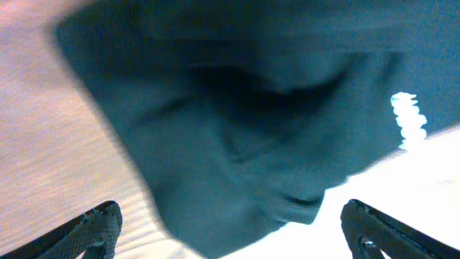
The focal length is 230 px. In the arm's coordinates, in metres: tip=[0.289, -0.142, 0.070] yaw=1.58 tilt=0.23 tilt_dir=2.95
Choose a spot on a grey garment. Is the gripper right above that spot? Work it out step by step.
Grey garment: at (241, 142)
Where the gripper would land: (225, 152)
Offset right in the picture ~ 0.011 m
Offset up in the picture ~ 0.008 m
Picture right, in the arm's axes = (cos(yaw), sin(yaw)) = (cos(1.58), sin(1.58)) = (-0.009, 1.000)
Picture up, in the arm's axes = (-sin(yaw), cos(yaw)) = (-1.000, -0.009)
Move = offset right * picture right + offset up * picture up = 0.011 * (-0.009, 1.000) + 0.008 * (-1.000, -0.009) = (-0.008, 0.011) m
Goal = tip + move = (0.289, -0.142) + (-0.008, 0.011) = (0.281, -0.131) m
Distance to move = sqrt((-0.008)**2 + 0.011**2) = 0.014 m
Lined up (within 0.02 m)? 0.014 < 0.02, so yes
